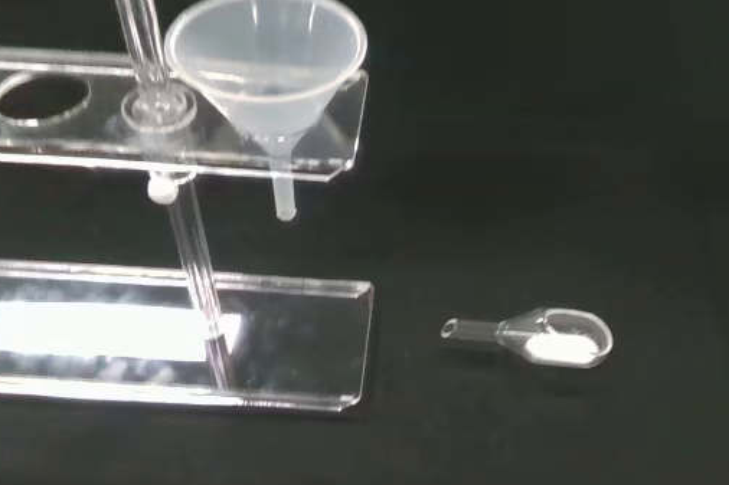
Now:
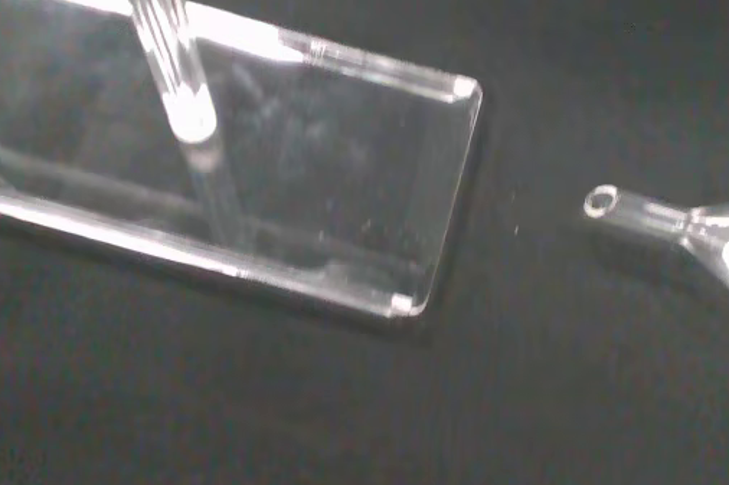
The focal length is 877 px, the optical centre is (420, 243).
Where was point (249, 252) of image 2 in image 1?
[249, 391]
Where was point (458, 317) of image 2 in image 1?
[379, 404]
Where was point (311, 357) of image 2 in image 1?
[297, 439]
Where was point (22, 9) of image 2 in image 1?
[102, 291]
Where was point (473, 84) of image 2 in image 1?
[368, 284]
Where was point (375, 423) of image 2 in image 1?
[339, 467]
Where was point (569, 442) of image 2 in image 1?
[454, 457]
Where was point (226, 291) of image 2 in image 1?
[239, 415]
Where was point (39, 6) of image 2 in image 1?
[112, 288]
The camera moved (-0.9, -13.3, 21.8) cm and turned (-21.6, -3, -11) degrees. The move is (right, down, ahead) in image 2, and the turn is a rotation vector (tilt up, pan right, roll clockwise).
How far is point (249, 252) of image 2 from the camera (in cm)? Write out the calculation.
In image 1: (249, 391)
Lens distortion: small
With the camera's turn undone = (249, 391) rotated by (21.6, 3, 11) degrees = (301, 27)
Disparity in y = 27 - 252 = -225 px
Pixels from centre = 27 - 243 = -216 px
Depth = (focal length × move down - pixels from centre × move ahead) / disparity = (877 × (-13.3) - (-216) × 21.8) / (-225) = (-11664.1 - (-4708.8)) / (-225) = -6955.3 / (-225) = 30.9 cm
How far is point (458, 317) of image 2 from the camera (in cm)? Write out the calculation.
In image 1: (379, 404)
Lens distortion: small
With the camera's turn undone = (379, 404) rotated by (21.6, 3, 11) degrees = (427, 65)
Disparity in y = 65 - 317 = -252 px
Pixels from centre = 65 - 243 = -178 px
Depth = (focal length × move down - pixels from centre × move ahead) / disparity = (877 × (-13.3) - (-178) × 21.8) / (-252) = (-11664.1 - (-3880.4)) / (-252) = -7783.7 / (-252) = 30.9 cm
